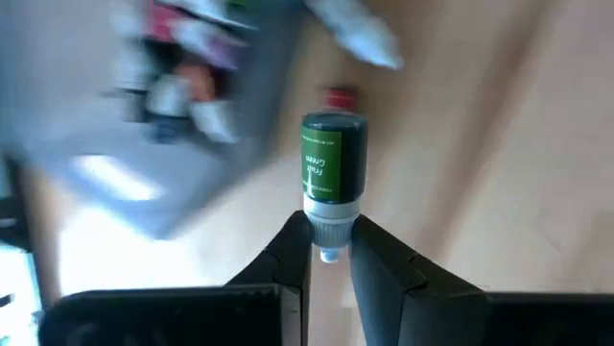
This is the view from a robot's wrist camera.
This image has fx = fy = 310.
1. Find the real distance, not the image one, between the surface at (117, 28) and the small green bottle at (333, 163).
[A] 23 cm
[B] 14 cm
A
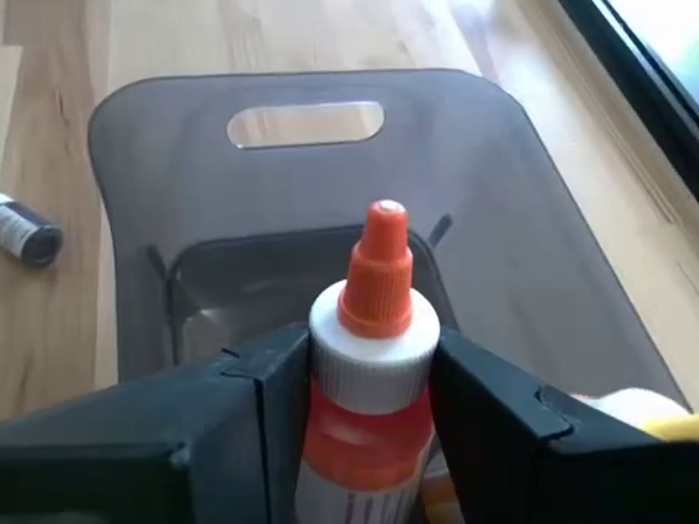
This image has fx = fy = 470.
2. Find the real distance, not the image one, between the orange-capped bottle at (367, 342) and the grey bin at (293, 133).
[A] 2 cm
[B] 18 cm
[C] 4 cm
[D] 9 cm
B
